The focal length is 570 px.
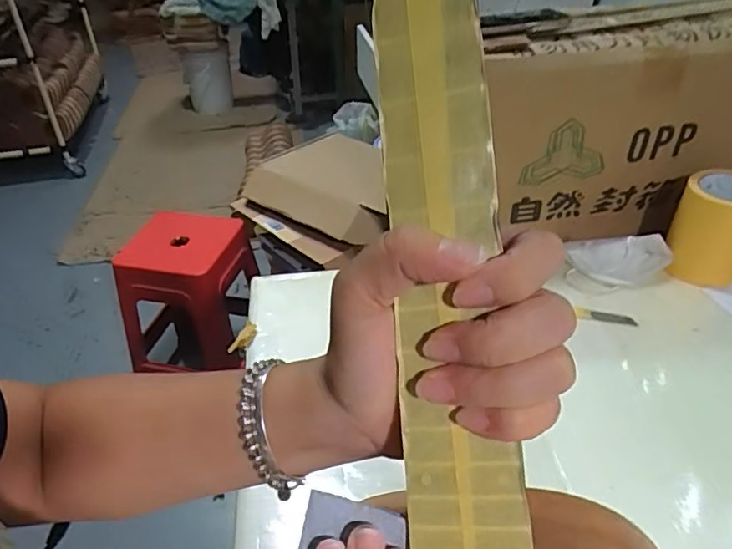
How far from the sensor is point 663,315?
762 millimetres

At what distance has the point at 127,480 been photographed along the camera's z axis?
0.268 m

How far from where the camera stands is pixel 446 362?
206mm

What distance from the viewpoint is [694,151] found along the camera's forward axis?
82.5 cm

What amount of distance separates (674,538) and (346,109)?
219.5cm

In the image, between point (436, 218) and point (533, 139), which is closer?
point (436, 218)

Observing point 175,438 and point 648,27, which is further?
point 648,27

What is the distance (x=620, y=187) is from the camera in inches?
33.12

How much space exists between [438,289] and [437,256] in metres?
0.023

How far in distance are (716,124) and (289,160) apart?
93.5 centimetres

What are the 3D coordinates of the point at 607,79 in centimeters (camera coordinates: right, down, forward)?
(28.2, -22.7, 72.9)

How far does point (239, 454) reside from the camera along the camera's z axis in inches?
10.03

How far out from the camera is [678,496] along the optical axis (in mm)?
529

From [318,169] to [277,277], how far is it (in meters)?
0.699

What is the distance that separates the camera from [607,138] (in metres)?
0.786

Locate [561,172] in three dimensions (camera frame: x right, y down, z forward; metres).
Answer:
(0.258, -0.133, 0.808)

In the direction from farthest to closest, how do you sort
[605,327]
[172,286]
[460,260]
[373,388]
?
[172,286], [605,327], [373,388], [460,260]

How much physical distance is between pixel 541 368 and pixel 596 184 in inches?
27.47

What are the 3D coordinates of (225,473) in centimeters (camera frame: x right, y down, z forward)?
(-6.8, 9.6, 26.1)

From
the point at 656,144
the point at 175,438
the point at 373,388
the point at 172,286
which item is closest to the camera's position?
the point at 373,388

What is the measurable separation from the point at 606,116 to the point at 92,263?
6.892 feet

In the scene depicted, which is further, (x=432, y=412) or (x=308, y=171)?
(x=308, y=171)

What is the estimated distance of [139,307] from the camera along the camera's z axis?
1.437 m
